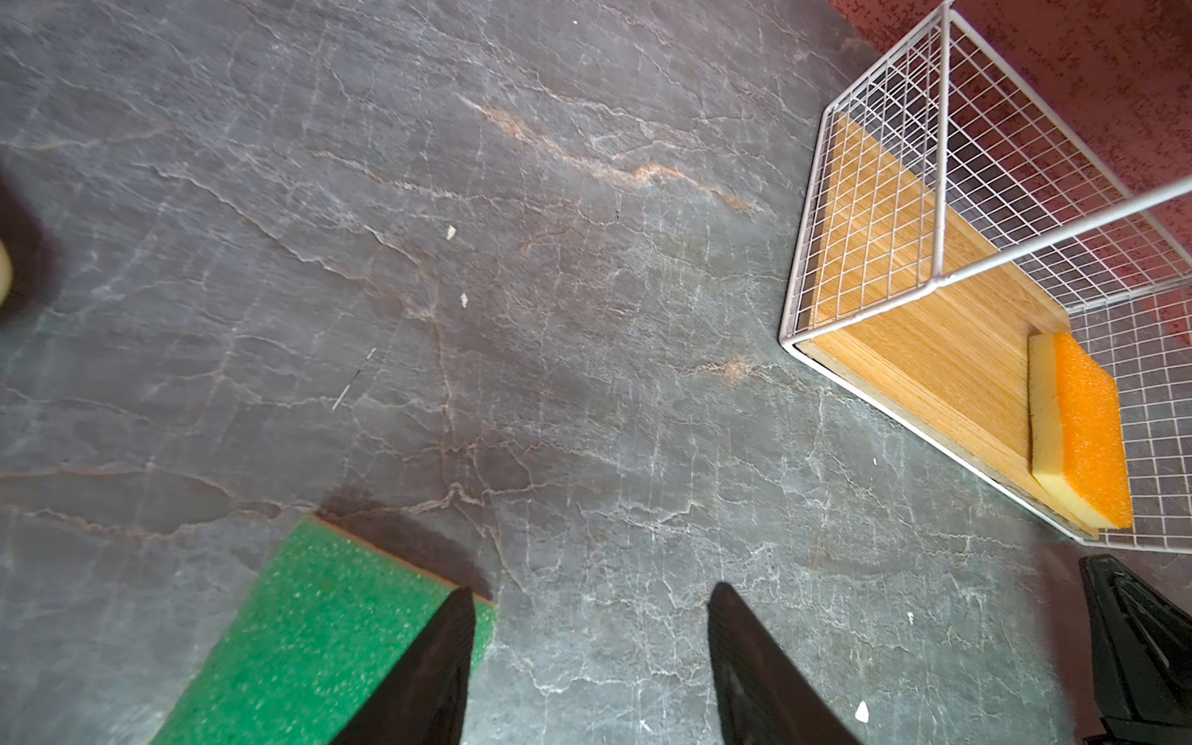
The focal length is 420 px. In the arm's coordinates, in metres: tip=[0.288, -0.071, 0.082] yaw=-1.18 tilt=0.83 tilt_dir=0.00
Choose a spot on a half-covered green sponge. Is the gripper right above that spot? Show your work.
Half-covered green sponge: at (309, 639)
Where the gripper would land: (511, 567)
Error right in the image ≈ -0.061 m
Error up in the image ≈ -0.012 m
Image right, in the arm's axes = (cos(yaw), sin(yaw)) = (cos(-1.18), sin(-1.18)) = (0.381, -0.925)
Image up, in the arm's axes = (-sin(yaw), cos(yaw)) = (0.925, 0.381)
Move = error right × image right + error up × image up = -0.061 × (0.381, -0.925) + (-0.012) × (0.925, 0.381) = (-0.034, 0.052) m
Target = tip + move = (0.288, -0.071) + (-0.034, 0.052) = (0.254, -0.019) m
Length of the move = √((-0.034)² + 0.052²) = 0.062 m
Lined up (within 0.02 m)? 0.062 ≥ 0.02, so no
